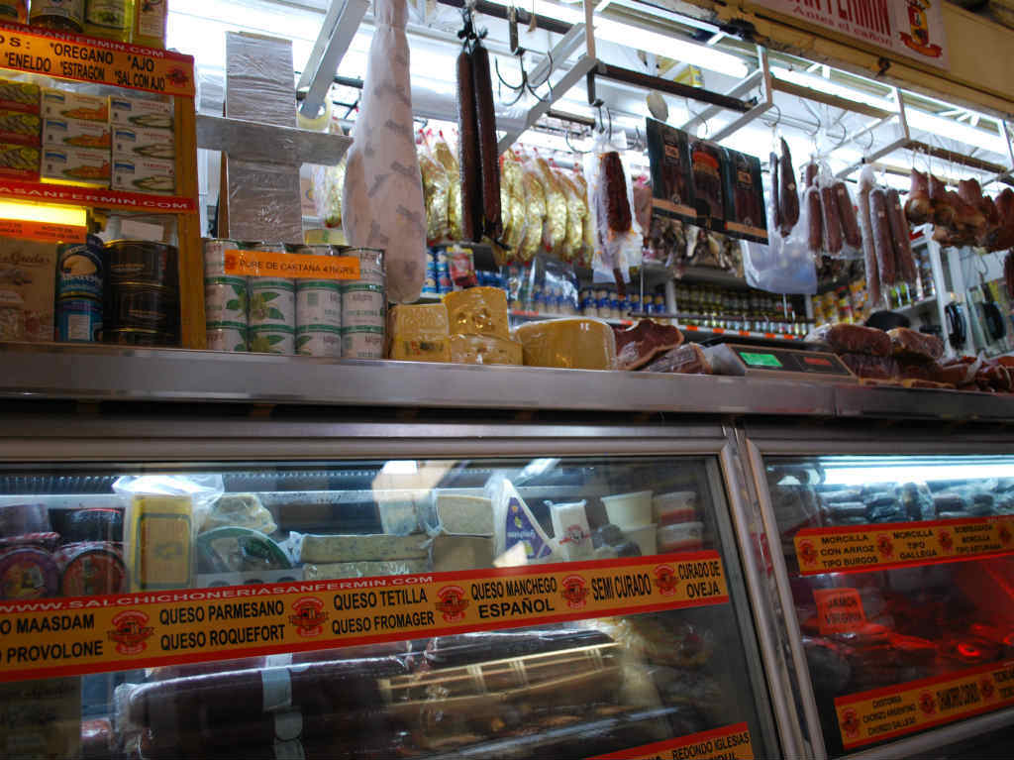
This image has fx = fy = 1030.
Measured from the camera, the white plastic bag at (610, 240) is 2.90 m away.
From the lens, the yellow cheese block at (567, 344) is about 1.92 m away.
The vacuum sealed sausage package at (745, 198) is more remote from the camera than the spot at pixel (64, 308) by 1.46 m.
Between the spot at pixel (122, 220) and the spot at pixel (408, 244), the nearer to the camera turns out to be the spot at pixel (122, 220).
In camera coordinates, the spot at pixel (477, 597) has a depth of 1.65 m.
